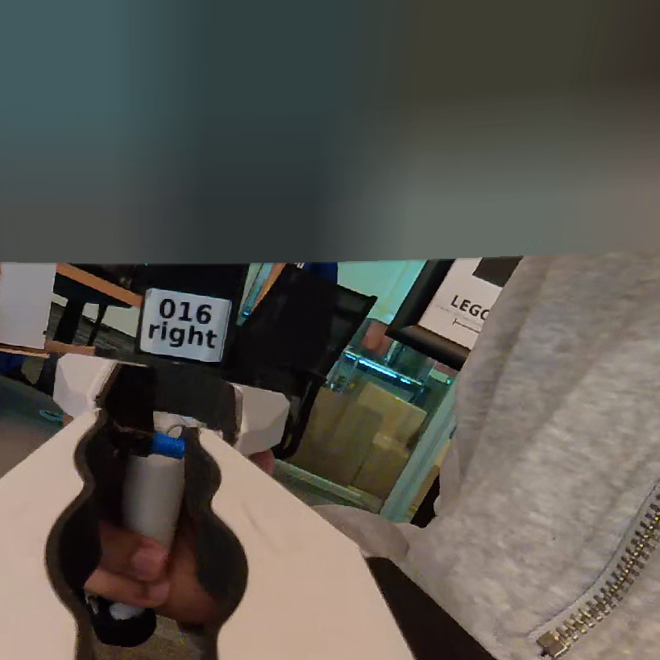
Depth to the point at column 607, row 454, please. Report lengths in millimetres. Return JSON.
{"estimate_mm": 200}
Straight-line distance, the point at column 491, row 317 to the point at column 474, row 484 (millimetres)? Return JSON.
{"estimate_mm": 109}
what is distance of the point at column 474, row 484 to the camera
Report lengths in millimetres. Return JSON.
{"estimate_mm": 254}
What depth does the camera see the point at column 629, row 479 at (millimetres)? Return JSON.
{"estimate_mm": 188}
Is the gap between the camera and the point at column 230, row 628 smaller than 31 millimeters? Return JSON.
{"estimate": false}
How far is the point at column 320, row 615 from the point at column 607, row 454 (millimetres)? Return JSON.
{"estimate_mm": 141}
